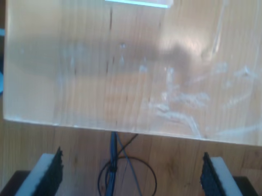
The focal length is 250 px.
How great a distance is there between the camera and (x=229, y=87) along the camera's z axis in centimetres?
22.3

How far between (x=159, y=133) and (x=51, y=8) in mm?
140

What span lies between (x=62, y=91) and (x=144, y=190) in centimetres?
67.2

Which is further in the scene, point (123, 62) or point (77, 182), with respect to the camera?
point (77, 182)

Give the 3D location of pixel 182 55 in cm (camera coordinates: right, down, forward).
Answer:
(4.2, -3.6, 21.5)

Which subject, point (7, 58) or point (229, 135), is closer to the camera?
point (7, 58)

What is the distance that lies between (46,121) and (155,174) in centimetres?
63.7

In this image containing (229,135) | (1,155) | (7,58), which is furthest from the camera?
(1,155)

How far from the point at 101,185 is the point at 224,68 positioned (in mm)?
655

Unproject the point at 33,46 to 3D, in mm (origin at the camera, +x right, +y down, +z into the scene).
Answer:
(-83, -42, 209)

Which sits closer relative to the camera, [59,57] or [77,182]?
[59,57]

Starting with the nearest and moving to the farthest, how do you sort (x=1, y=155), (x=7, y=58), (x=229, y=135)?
1. (x=7, y=58)
2. (x=229, y=135)
3. (x=1, y=155)

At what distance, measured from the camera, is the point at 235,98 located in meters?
0.225

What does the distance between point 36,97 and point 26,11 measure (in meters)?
0.071

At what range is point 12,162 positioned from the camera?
73.9 cm

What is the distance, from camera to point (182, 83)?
8.63 inches

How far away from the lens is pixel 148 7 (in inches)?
8.11

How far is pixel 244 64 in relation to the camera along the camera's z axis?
220 millimetres

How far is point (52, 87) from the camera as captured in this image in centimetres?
21.5

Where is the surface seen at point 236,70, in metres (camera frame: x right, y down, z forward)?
(0.090, -0.023, 0.220)

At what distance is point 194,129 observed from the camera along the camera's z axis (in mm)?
228

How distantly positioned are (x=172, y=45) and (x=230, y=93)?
68 millimetres

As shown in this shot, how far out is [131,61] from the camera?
0.701 feet
